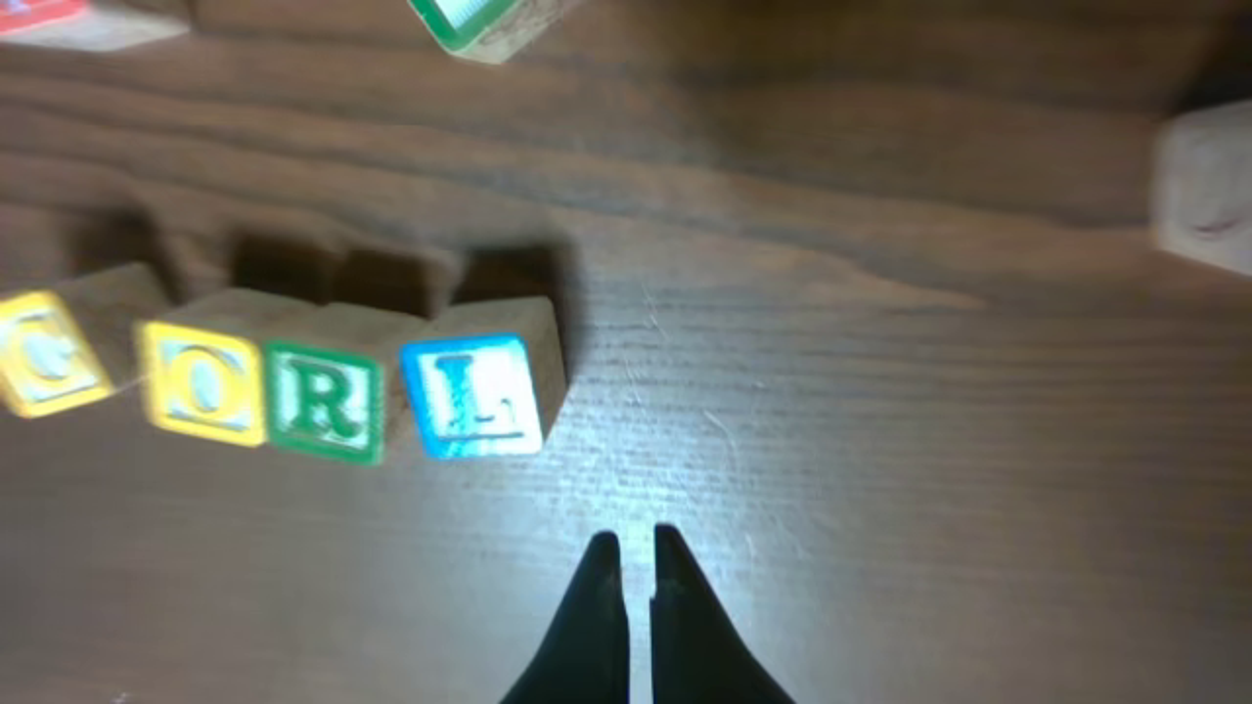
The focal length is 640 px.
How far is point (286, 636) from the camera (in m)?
0.227
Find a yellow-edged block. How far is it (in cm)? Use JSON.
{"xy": [202, 343], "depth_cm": 15.2}
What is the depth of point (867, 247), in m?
0.155
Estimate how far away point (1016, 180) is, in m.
0.145
